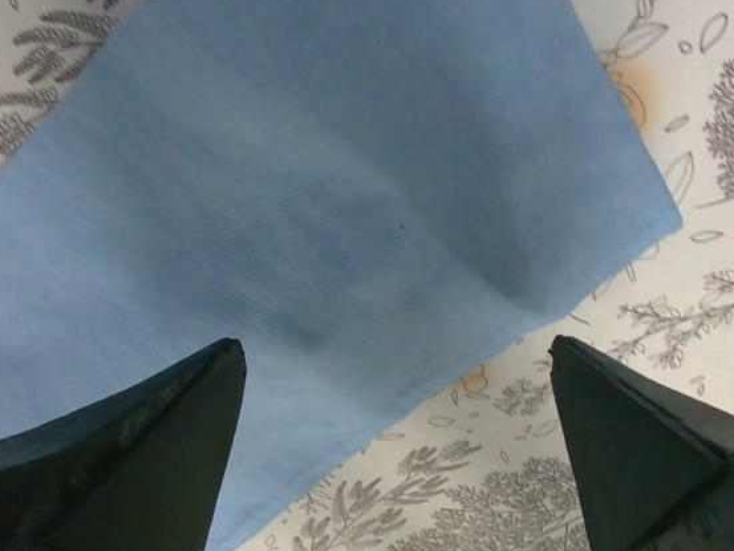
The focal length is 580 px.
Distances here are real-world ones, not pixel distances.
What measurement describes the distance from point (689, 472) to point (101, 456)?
0.081m

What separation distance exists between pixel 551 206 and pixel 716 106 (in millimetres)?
47

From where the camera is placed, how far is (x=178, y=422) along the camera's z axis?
0.353 ft

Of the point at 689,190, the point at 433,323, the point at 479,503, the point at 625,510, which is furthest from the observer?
the point at 479,503

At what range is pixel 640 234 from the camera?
0.522 feet

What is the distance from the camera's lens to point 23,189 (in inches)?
6.28

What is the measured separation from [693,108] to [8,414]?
0.239 m

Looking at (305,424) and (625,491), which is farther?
(305,424)

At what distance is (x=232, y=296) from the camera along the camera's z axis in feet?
0.580

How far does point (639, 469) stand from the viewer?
0.092m

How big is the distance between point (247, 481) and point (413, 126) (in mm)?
155

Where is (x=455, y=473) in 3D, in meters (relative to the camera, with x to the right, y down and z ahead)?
(0.035, 0.077, 0.220)

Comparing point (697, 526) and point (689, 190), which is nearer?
point (697, 526)

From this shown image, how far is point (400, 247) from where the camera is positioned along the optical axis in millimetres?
165

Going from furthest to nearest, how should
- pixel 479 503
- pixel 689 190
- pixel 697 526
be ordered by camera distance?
pixel 479 503 → pixel 689 190 → pixel 697 526

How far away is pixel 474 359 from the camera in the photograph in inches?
7.38

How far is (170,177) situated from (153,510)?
0.089 metres

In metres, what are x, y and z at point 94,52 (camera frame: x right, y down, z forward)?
(-0.064, -0.053, 0.139)

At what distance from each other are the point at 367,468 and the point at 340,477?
1.2cm

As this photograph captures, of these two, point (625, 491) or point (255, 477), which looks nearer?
point (625, 491)

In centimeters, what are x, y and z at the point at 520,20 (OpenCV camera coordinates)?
(3.5, -5.8, 12.9)

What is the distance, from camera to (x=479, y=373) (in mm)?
191

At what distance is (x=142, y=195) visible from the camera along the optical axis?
0.159 metres
